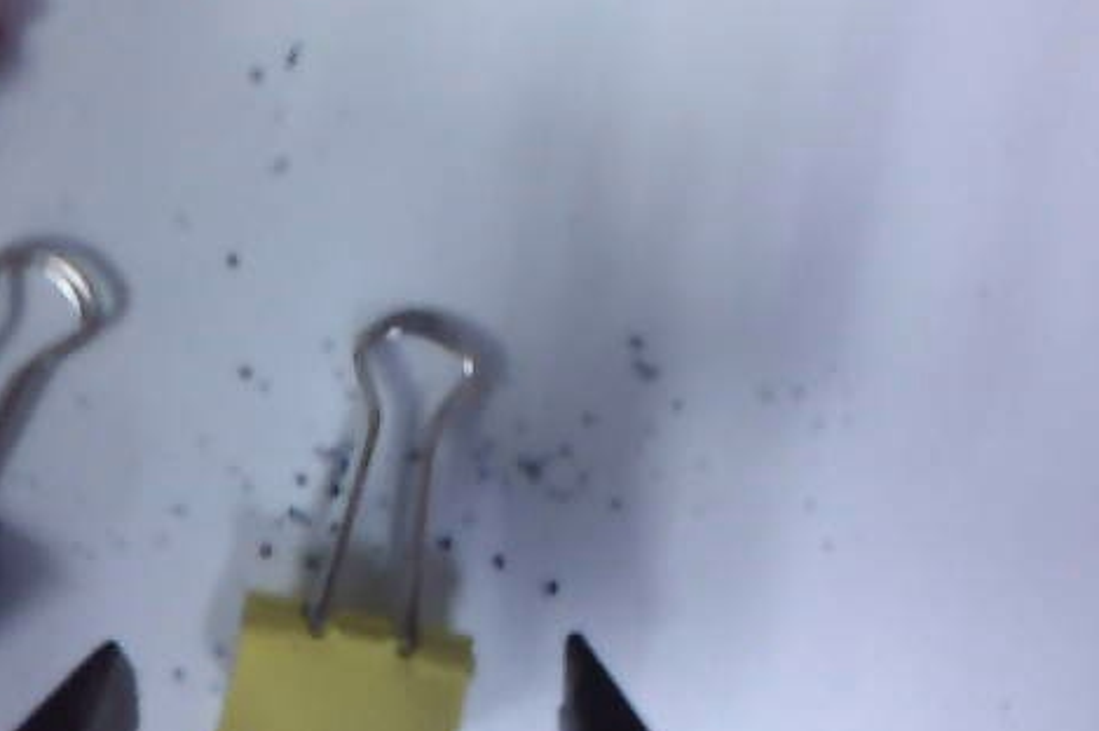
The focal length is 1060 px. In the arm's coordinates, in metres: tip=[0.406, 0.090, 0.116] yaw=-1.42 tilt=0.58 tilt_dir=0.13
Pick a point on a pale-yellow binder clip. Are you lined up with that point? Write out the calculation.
Pale-yellow binder clip: pixel (343, 697)
Spot straight below the gripper: (379, 565)
Error right in the image ≈ -0.003 m
Error up in the image ≈ -0.012 m
Image right, in the arm's axes = (cos(yaw), sin(yaw)) = (cos(-1.42), sin(-1.42)) = (0.150, -0.989)
Image up, in the arm's axes = (-sin(yaw), cos(yaw)) = (0.989, 0.150)
Move = error right × image right + error up × image up = -0.003 × (0.150, -0.989) + (-0.012) × (0.989, 0.150) = (-0.012, 0.001) m
Goal = tip + move = (0.406, 0.090) + (-0.012, 0.001) = (0.394, 0.091) m
Length of the move = √((-0.012)² + 0.001²) = 0.012 m
Lined up (within 0.02 m)? 0.012 < 0.02, so yes
